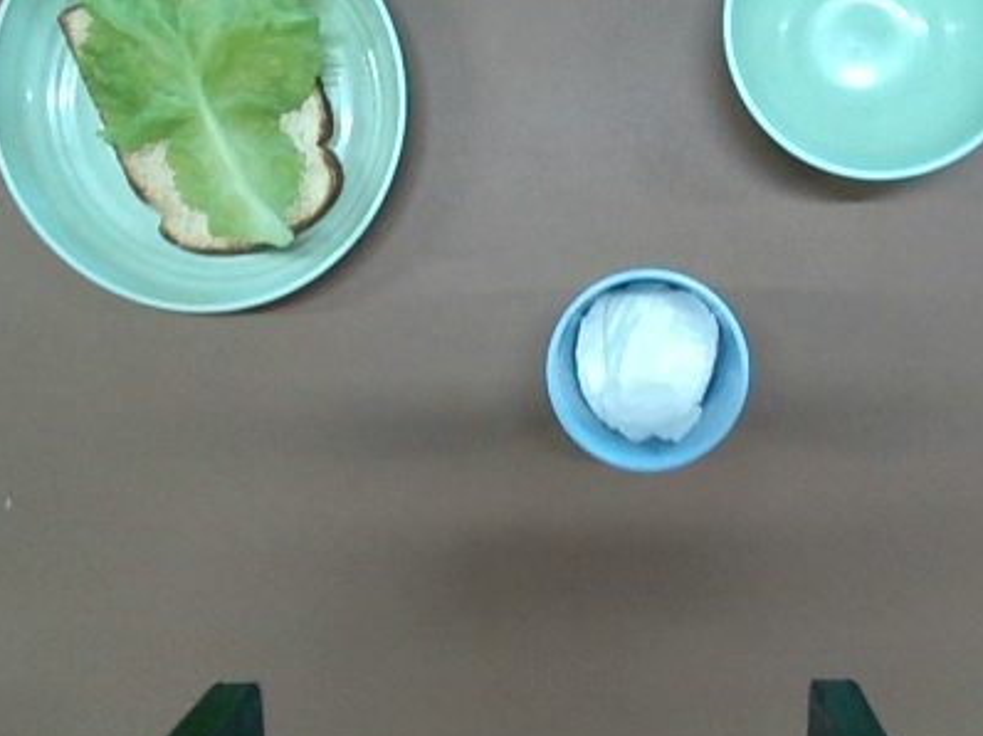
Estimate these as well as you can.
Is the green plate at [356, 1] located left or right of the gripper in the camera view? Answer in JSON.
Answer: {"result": "left"}
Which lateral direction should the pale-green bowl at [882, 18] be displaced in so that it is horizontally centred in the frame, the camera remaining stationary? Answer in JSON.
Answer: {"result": "left"}
